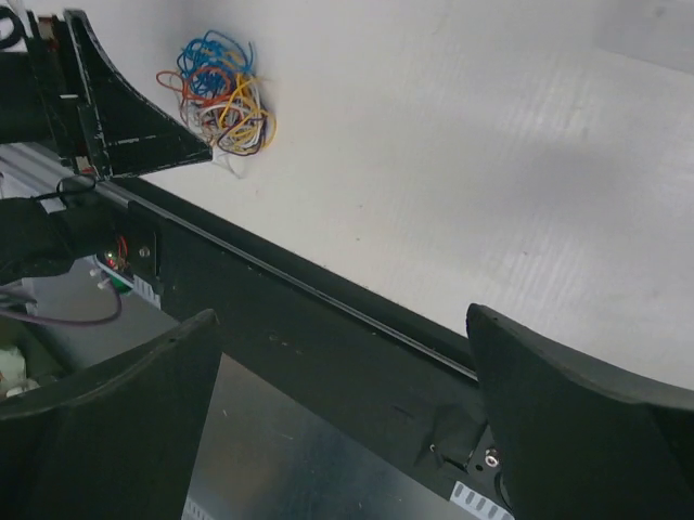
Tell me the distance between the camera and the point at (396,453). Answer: 41.4 centimeters
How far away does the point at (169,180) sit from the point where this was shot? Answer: 47.3 centimeters
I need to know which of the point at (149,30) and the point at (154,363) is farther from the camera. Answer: the point at (149,30)
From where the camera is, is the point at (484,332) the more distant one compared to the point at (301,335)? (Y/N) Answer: N
